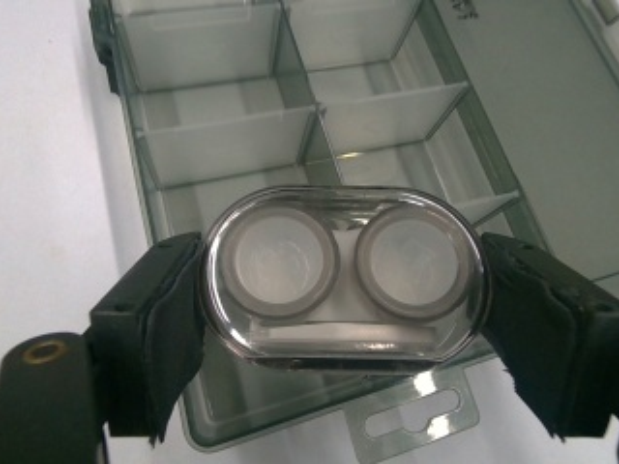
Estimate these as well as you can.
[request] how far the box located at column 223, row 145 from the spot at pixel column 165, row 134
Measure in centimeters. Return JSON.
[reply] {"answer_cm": 2.3}
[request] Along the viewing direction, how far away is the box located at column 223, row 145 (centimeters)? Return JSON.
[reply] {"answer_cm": 15.5}
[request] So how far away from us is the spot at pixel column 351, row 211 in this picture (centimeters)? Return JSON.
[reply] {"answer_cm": 8.2}
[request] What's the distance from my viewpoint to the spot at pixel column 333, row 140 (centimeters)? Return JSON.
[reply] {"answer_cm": 17.6}
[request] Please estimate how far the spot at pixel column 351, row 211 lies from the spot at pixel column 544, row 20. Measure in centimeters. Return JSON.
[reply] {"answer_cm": 23.1}
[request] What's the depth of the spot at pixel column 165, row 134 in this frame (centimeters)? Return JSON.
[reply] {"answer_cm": 13.8}
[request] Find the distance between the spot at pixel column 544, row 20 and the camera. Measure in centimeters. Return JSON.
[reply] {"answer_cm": 23.8}
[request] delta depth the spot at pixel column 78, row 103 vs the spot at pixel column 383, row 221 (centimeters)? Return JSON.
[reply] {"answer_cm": 10.2}
